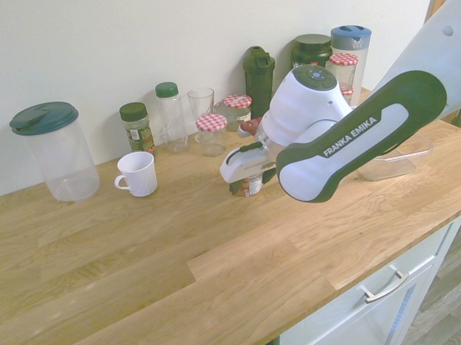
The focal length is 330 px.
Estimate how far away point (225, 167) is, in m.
0.63
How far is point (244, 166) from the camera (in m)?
0.61
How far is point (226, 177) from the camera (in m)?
0.63
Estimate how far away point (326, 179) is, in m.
0.44
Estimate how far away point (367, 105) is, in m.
0.37
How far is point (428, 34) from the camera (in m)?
0.34
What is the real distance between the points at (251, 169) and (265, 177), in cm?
13.8
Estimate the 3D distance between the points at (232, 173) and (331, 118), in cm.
20.8
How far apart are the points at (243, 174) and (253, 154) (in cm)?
5.4
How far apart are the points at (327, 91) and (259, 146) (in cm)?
16.9
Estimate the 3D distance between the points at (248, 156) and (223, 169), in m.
0.06
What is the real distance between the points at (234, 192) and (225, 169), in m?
0.12
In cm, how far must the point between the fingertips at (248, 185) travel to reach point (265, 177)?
4.6
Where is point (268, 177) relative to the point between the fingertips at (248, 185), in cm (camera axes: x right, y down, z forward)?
4.7, -1.8, -0.6
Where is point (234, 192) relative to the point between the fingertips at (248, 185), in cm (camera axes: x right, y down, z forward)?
-3.3, 1.3, -3.7
